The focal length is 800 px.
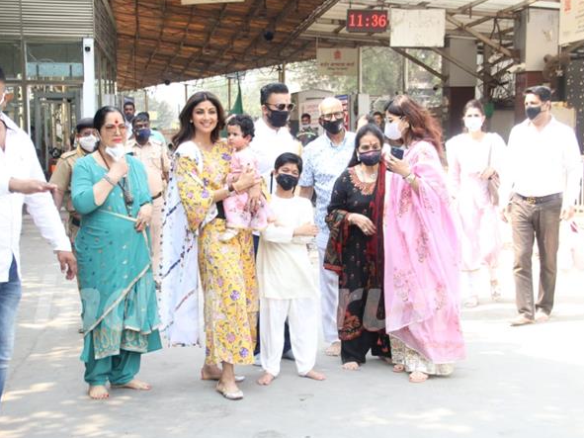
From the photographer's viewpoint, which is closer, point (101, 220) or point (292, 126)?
point (101, 220)

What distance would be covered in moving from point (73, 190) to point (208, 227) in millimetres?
766

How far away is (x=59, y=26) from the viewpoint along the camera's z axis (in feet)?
47.5

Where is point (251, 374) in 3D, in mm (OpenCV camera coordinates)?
(-256, 981, 5064)

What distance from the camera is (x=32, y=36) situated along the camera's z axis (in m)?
14.4

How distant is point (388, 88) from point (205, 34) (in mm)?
20990

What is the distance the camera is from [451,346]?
4.88m

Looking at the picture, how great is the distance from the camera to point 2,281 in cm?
338

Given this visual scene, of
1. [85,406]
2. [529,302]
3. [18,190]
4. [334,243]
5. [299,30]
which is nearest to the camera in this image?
[18,190]

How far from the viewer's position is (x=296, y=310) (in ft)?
16.0

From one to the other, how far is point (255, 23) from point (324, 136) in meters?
14.1

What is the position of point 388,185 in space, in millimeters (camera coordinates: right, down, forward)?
(607, -210, 5042)

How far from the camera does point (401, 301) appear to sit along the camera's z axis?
4909 millimetres

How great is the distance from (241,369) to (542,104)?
312 cm

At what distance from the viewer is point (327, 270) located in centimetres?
537

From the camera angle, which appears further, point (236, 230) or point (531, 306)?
point (531, 306)

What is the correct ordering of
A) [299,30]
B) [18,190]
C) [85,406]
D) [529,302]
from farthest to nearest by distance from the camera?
[299,30]
[529,302]
[85,406]
[18,190]

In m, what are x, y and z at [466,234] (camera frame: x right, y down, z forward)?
(1.58, 0.14, 7.31)

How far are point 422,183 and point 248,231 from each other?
1.11m

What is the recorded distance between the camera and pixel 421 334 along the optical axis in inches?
193

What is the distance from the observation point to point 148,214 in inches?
177

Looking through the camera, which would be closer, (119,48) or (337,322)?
(337,322)

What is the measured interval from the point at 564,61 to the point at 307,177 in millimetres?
10751
